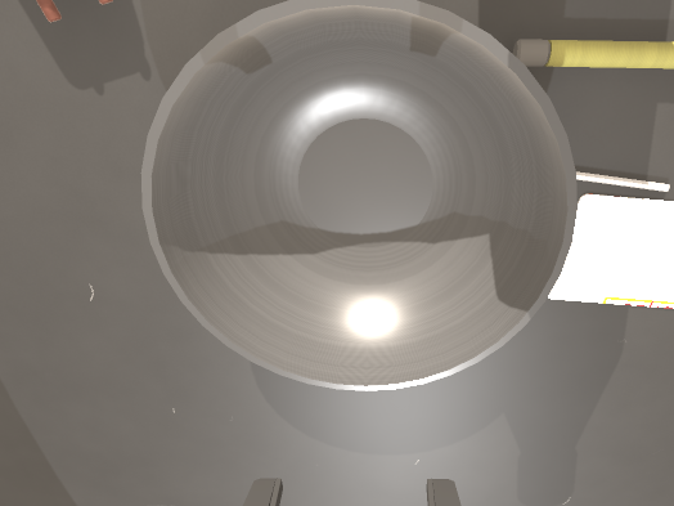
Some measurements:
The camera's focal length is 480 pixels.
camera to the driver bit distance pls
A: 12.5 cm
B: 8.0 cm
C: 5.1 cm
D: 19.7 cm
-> D: 19.7 cm
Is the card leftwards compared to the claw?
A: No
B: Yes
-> A: No
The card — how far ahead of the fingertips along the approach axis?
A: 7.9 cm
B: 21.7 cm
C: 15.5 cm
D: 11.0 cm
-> D: 11.0 cm
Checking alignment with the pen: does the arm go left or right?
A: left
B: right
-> B: right
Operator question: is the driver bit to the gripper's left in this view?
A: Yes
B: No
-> B: No
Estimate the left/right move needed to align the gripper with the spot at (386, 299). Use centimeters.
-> 0.9 cm right.
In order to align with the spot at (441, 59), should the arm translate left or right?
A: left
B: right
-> B: right
